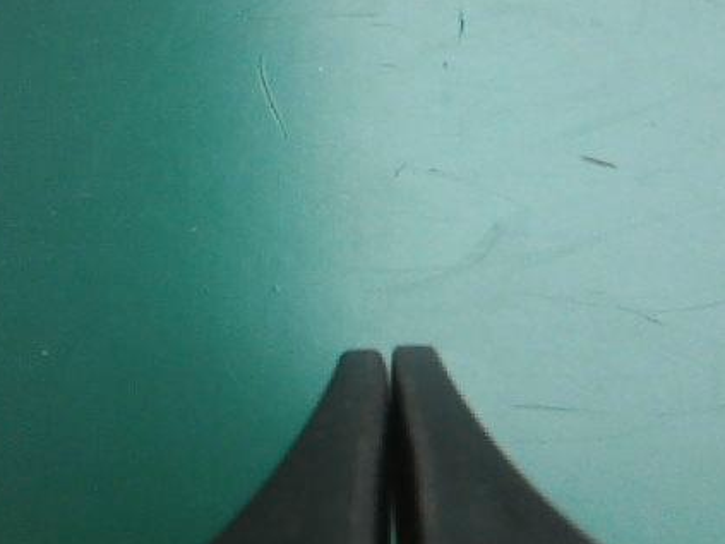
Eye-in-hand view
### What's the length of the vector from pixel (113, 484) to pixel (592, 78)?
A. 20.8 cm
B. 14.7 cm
B

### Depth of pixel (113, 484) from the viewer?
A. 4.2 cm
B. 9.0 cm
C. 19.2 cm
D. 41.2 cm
C

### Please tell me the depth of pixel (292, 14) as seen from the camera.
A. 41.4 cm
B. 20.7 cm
B

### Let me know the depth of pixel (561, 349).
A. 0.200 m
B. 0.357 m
A

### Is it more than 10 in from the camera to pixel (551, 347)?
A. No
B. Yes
A

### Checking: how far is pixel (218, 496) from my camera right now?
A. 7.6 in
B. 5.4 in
A

